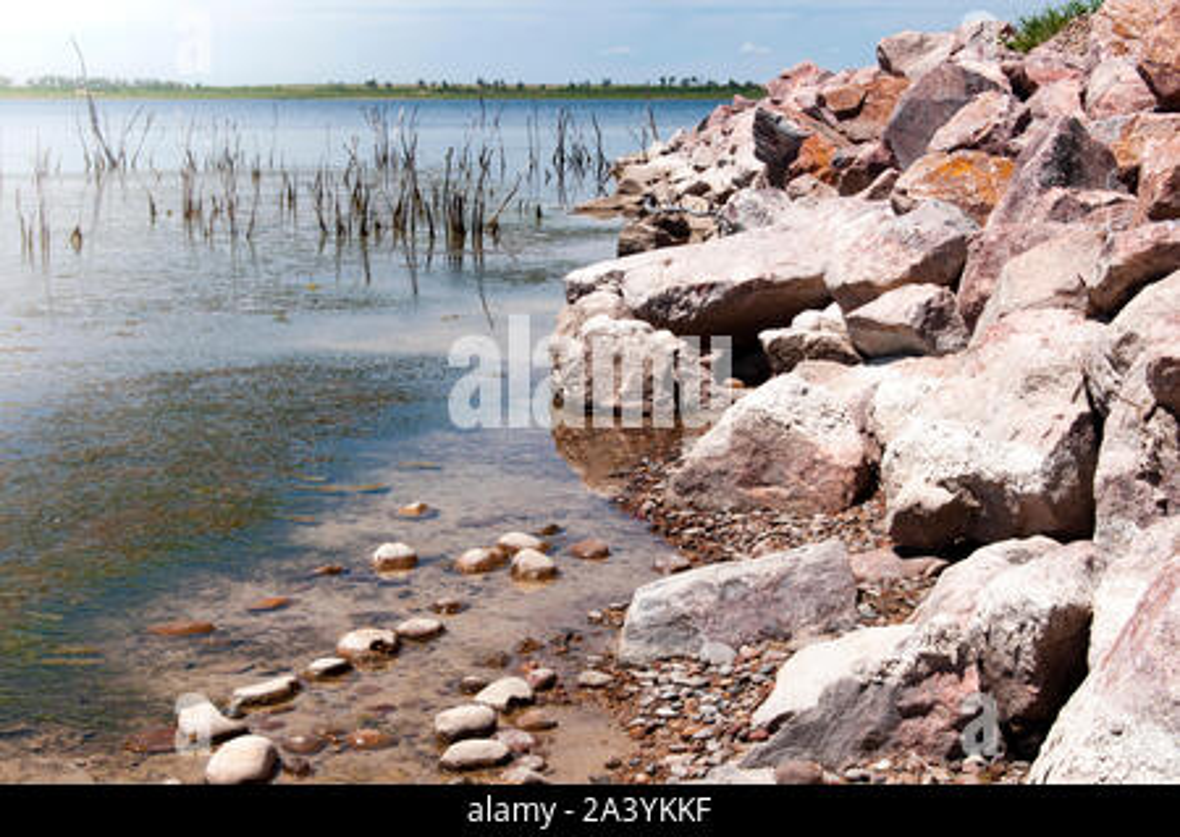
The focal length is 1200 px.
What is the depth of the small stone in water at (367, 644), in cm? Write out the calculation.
Endpoints: (335, 645), (399, 644)
Physical size: about 30.3 cm
Size in pixels = sqrt((399 - 335)^2 + (645 - 644)^2) = 64 px
Depth = focal length * physical size / size in pixels = 1200 * 30.3 / 64 = 568.1 cm
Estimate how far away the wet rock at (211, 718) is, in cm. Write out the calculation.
Endpoints: (176, 726), (246, 727)
Physical size: about 28.8 cm
Size in pixels = sqrt((246 - 176)^2 + (727 - 726)^2) = 70 px
Depth = focal length * physical size / size in pixels = 1200 * 28.8 / 70 = 493.7 cm
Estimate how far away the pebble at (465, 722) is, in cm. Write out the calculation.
Endpoints: (432, 727), (498, 714)
Physical size: about 27.2 cm
Size in pixels = sqrt((498 - 432)^2 + (727 - 714)^2) = 67 px
Depth = focal length * physical size / size in pixels = 1200 * 27.2 / 67 = 487.2 cm
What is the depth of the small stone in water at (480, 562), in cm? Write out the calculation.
Endpoints: (454, 563), (506, 557)
Physical size: about 29.5 cm
Size in pixels = sqrt((506 - 454)^2 + (563 - 557)^2) = 52 px
Depth = focal length * physical size / size in pixels = 1200 * 29.5 / 52 = 680.8 cm
